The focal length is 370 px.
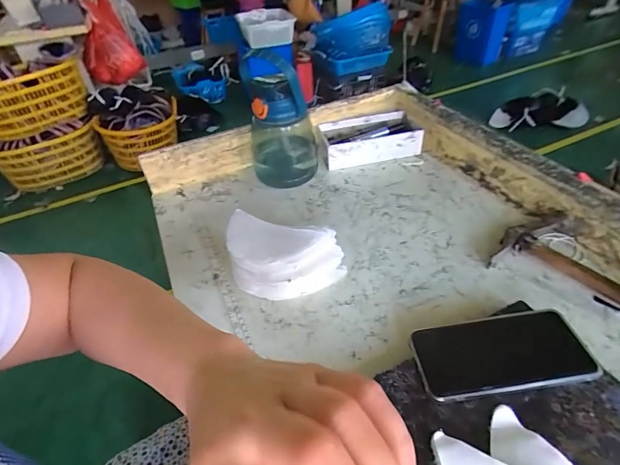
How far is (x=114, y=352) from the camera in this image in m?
0.28

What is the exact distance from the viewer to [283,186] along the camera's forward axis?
2.176 ft

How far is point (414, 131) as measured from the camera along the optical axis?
0.68 meters

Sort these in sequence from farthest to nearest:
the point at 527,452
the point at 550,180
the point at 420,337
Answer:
the point at 550,180 → the point at 420,337 → the point at 527,452

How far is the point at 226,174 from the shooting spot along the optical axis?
0.71 metres

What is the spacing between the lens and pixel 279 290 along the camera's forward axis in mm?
464

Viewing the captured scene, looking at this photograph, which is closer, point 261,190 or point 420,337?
point 420,337

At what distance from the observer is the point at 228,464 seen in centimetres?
14.0

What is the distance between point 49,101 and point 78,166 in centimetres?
37.8

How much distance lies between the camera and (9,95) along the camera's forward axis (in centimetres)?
184.6

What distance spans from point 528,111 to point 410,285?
2199 millimetres

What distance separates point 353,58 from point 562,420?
8.467 ft

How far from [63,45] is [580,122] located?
2975 millimetres

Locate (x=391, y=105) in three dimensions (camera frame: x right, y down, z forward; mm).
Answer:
(175, -273, 791)

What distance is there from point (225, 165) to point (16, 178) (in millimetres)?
2047

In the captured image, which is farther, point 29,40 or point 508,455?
point 29,40

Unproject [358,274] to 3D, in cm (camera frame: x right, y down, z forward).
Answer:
(6.7, 5.7, 50.3)

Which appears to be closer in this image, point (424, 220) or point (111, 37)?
point (424, 220)

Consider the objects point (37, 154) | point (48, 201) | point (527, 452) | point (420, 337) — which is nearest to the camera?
point (527, 452)

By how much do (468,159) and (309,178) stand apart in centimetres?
28.5

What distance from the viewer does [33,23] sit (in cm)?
205.0

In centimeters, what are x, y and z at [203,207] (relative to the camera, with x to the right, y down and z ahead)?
(-18.6, -4.3, 64.4)

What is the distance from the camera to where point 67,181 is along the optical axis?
2.20 m
